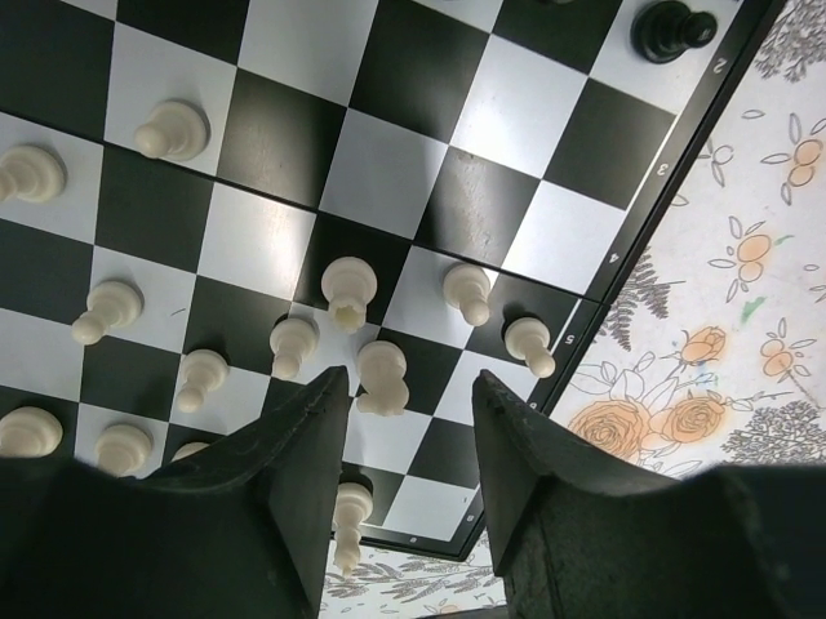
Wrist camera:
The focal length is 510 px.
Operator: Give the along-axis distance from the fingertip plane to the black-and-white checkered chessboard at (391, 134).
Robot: 5.4 centimeters in the pointing direction.
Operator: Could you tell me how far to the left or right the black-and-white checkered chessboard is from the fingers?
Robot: 0.5 centimeters to the left to line up with the black-and-white checkered chessboard.
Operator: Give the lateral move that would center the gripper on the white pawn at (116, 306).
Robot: About 9.2 centimeters to the left.
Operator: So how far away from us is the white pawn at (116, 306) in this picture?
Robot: Estimated at 15.7 centimeters.
